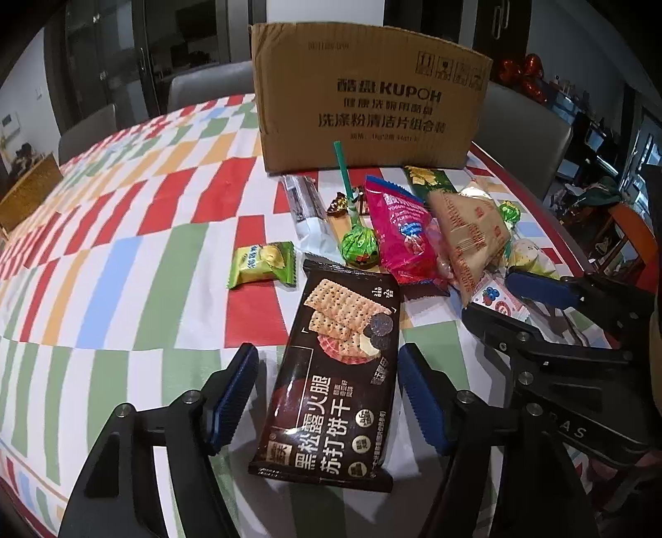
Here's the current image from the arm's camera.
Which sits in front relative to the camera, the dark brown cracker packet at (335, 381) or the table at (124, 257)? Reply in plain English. The dark brown cracker packet is closer to the camera.
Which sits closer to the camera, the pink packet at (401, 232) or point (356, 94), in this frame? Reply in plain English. The pink packet at (401, 232), by the look of it.
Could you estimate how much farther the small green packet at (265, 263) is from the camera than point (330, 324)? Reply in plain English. 0.024 m more distance.
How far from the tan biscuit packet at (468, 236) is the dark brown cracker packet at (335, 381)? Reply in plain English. Straight line: 0.100 m.
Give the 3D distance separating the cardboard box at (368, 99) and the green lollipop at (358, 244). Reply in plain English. Estimated: 0.142 m.
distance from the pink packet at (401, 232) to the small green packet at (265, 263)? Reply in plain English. Approximately 0.079 m.
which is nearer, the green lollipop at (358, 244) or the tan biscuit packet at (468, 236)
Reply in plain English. The tan biscuit packet is the nearer one.
